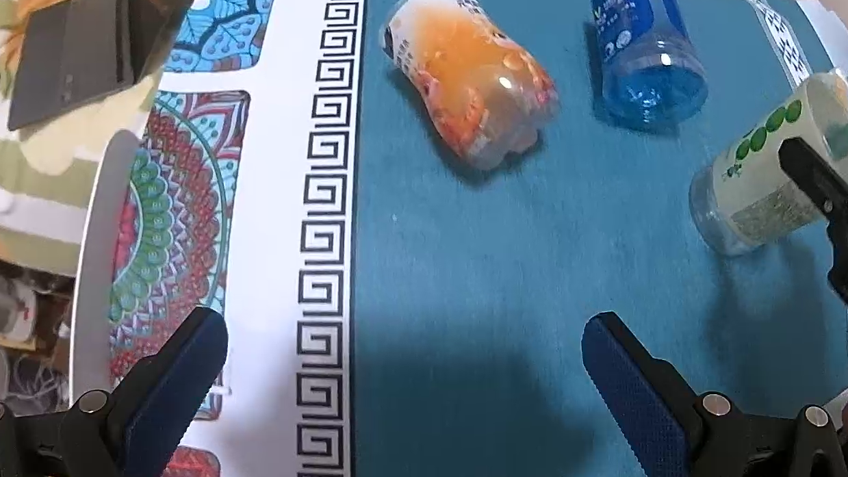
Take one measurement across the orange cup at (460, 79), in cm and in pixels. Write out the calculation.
True size ≈ 5.2 cm
Edge pixels: (426, 111), (507, 36)
Size in pixels = √((507 − 426)² + (111 − 36)²) = 110 px
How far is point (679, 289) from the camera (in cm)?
19.9
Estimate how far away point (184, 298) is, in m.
0.187
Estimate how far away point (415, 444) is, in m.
0.170
